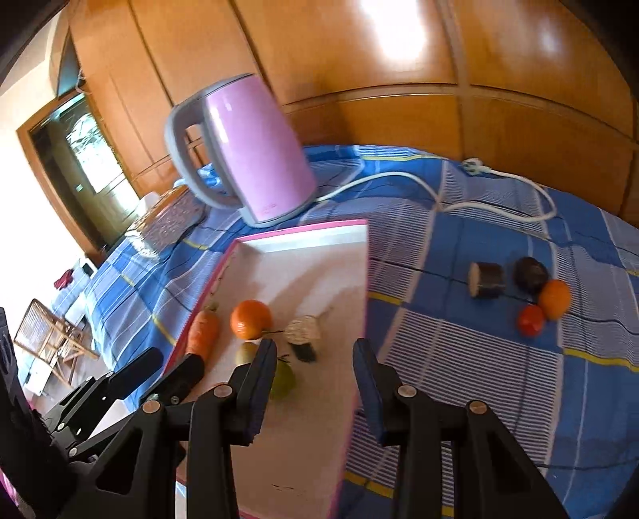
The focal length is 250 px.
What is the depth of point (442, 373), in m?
0.16
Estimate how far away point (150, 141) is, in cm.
71.3
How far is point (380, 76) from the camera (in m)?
0.30
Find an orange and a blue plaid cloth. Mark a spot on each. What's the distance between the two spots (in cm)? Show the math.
Orange: pixel (251, 317), depth: about 21.3 cm
Blue plaid cloth: pixel (467, 352), depth: about 16.8 cm
Difference in the image plane: about 18.3 cm
Depth difference = 21.3 - 16.8 = 4.5 cm
Straight-line distance = sqrt(difference in the image plane^2 + depth difference^2) = sqrt(18.3^2 + 4.5^2) = 18.8 cm
